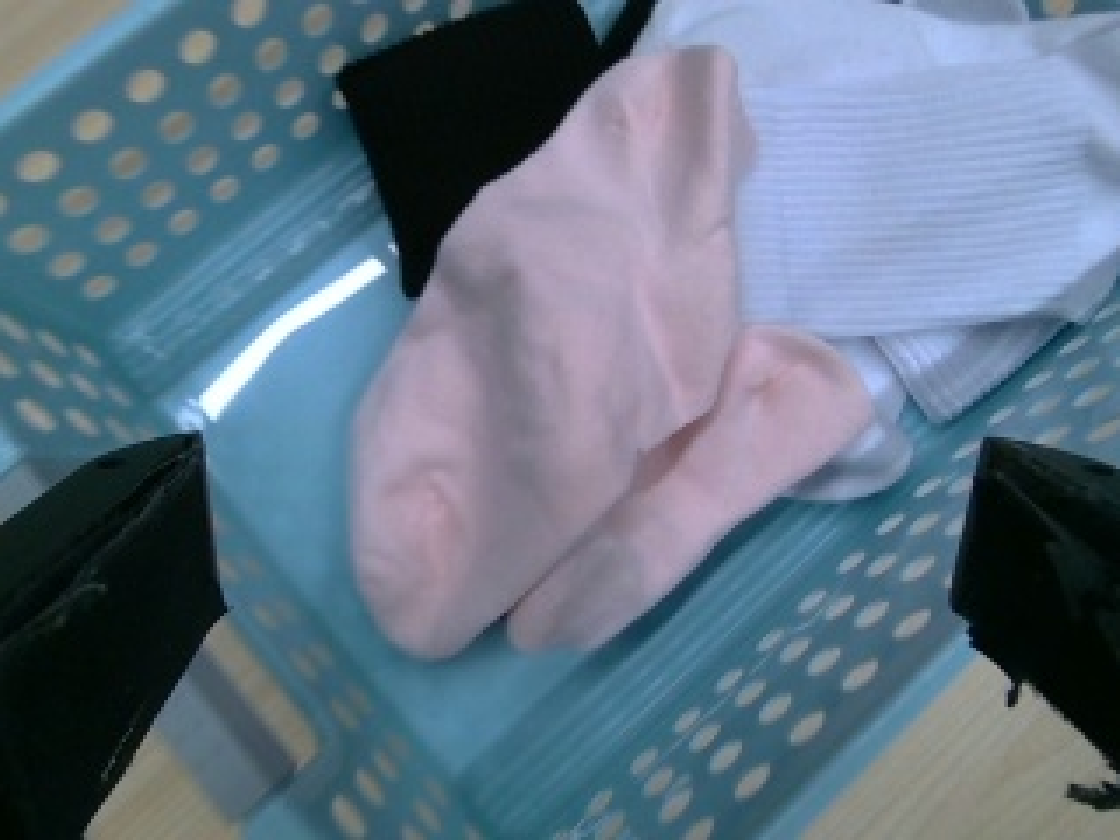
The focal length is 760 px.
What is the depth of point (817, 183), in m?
0.21
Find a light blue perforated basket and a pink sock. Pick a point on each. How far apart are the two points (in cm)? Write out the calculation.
Light blue perforated basket: pixel (120, 264), depth ≈ 21.2 cm
Pink sock: pixel (789, 414), depth ≈ 19.7 cm
Difference in the image plane ≈ 18.7 cm
Depth difference = 21.2 − 19.7 = 1.5 cm
Distance = √(difference in the image plane² + depth difference²) = √(18.7² + 1.5²) = 18.8 cm
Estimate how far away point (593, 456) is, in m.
0.18
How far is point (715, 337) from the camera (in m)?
0.19
